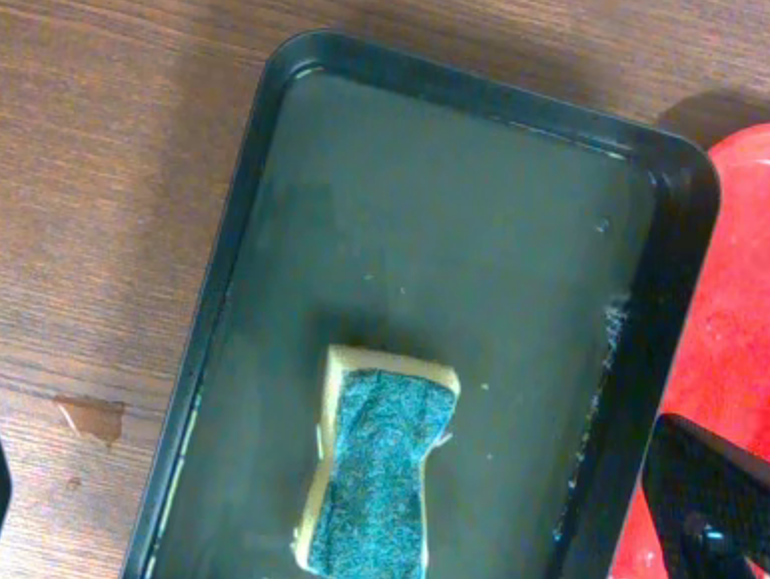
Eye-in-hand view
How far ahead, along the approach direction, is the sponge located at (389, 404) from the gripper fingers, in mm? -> 135 mm forward.
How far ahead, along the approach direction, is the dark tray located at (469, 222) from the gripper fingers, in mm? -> 191 mm forward.
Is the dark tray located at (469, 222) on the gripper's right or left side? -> Should be right.
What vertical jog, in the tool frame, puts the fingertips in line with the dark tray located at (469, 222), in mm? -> It's 55 mm down in the gripper's frame.
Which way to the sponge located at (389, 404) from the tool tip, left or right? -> From what I can see, right.
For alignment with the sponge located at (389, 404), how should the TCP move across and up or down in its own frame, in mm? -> The gripper should go 24 mm right and 110 mm down.
